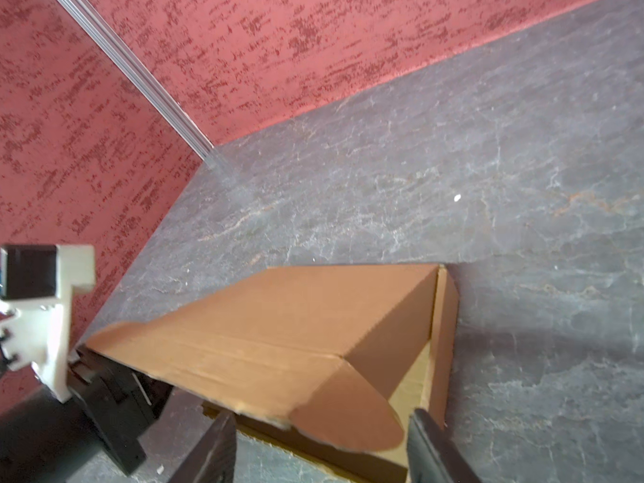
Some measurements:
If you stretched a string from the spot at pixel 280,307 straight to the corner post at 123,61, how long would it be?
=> 79.9 cm
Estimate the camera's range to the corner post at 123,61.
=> 73.8 cm
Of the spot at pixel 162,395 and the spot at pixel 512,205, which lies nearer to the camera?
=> the spot at pixel 162,395
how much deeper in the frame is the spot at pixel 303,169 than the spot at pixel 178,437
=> 19.7 cm
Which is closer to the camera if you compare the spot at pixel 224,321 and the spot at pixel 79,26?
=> the spot at pixel 224,321
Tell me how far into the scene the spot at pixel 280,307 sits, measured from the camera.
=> 22.4 cm
